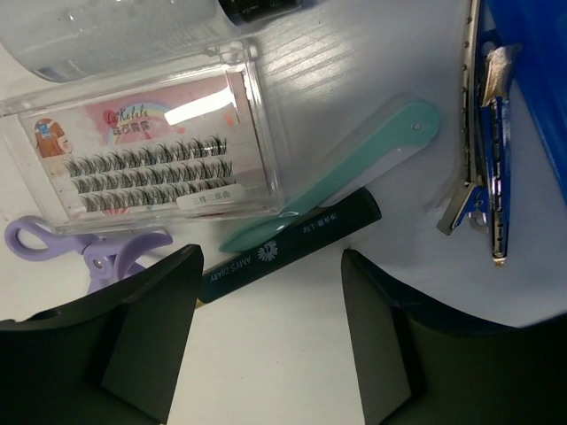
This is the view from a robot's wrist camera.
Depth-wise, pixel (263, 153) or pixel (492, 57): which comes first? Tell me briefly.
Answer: Out of pixel (263, 153) and pixel (492, 57), closest to the camera is pixel (492, 57).
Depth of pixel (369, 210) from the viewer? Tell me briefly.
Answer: From where the picture was taken, pixel (369, 210) is about 13 cm away.
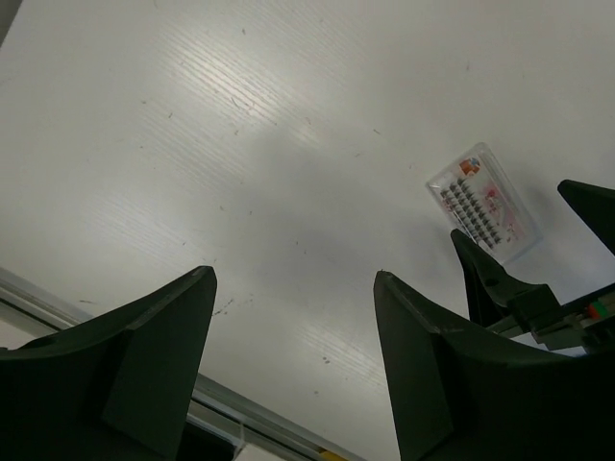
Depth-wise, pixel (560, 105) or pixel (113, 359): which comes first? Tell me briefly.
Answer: Out of pixel (560, 105) and pixel (113, 359), closest to the camera is pixel (113, 359).
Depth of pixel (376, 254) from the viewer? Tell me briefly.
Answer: From where the picture was taken, pixel (376, 254) is about 37 cm away.
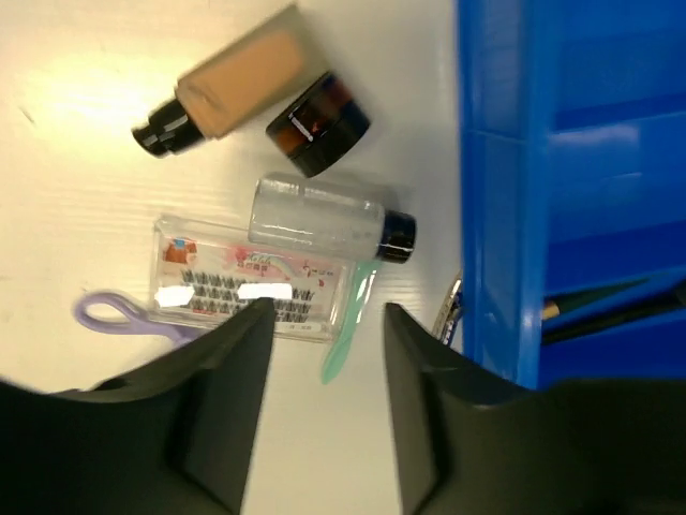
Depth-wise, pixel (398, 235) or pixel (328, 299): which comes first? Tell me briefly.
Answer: Out of pixel (398, 235) and pixel (328, 299), closest to the camera is pixel (398, 235).
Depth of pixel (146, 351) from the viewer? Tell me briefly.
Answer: From where the picture was taken, pixel (146, 351) is about 27 cm away.
